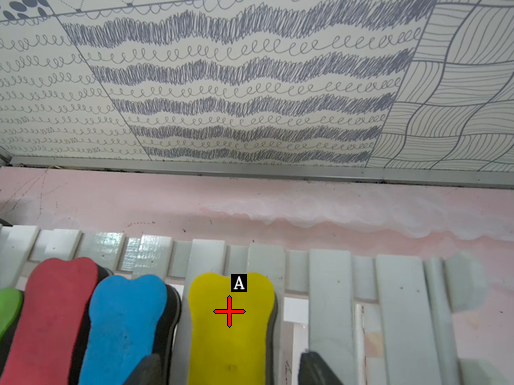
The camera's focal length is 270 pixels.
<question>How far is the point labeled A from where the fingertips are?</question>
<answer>The gap is 0.022 m.</answer>
